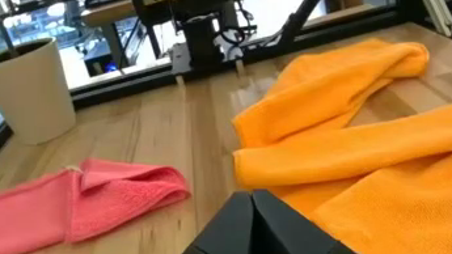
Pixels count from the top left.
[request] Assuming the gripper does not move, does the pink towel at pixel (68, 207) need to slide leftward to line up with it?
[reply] No.
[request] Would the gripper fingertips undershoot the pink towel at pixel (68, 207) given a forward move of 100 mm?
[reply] Yes.
